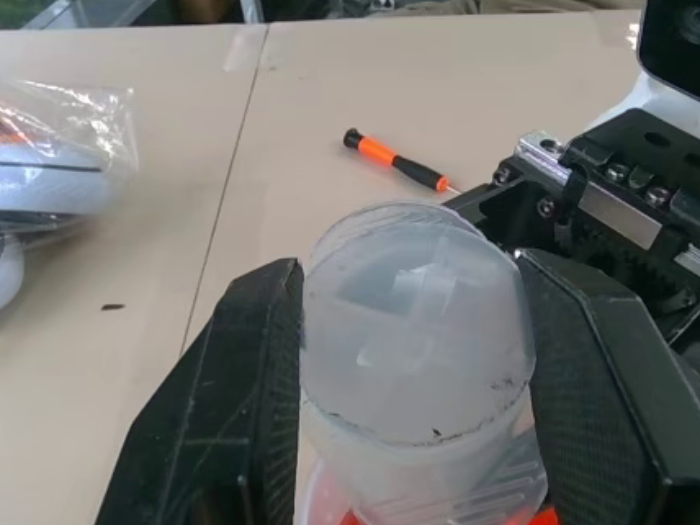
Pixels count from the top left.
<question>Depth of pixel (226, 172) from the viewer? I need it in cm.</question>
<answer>44.5 centimetres</answer>
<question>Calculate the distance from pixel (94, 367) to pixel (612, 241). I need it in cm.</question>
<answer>27.7 centimetres</answer>
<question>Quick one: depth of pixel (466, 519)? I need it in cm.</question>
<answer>11.9 centimetres</answer>
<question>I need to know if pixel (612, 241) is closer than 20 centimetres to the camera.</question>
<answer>Yep</answer>
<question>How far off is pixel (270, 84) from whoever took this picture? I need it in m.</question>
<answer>0.525 metres</answer>
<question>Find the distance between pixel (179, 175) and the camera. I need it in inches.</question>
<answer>17.5 inches</answer>
